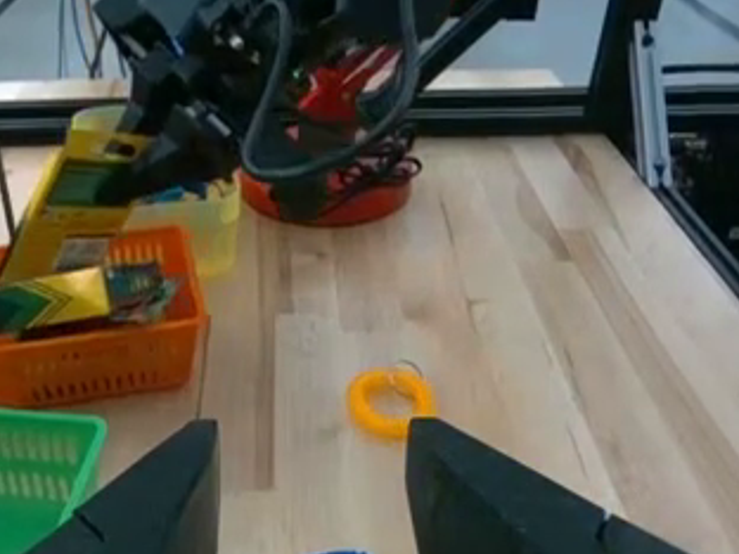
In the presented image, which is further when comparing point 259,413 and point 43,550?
point 259,413

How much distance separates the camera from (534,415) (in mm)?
462

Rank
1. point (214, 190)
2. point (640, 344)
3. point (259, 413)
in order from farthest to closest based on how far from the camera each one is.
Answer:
point (214, 190), point (640, 344), point (259, 413)

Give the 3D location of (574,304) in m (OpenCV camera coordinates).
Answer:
(0.139, 0.020, 0.559)

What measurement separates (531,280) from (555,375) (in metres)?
0.103

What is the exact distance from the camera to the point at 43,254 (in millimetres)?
416

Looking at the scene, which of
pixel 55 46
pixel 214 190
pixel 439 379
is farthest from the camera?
pixel 55 46

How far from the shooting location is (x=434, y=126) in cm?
77.5

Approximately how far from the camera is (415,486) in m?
0.104

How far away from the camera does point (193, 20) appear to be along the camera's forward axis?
1.292 feet

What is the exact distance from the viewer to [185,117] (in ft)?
1.376

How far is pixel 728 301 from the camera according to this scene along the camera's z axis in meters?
0.570

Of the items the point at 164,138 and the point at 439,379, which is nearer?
the point at 164,138

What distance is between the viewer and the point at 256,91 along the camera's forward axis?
0.432 metres

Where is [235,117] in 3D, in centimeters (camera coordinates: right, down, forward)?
(-7.7, -9.0, 43.3)

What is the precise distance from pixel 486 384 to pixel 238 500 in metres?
0.172

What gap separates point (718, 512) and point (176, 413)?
293mm

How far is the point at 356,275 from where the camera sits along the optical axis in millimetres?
573

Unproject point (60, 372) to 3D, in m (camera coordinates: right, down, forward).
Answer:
(-0.177, 0.055, 0.416)

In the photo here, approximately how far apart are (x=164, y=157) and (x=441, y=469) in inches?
14.44

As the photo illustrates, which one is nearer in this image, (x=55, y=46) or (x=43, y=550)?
(x=43, y=550)

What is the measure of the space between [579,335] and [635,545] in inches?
18.47

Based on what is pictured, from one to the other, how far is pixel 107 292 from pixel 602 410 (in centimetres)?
29.6
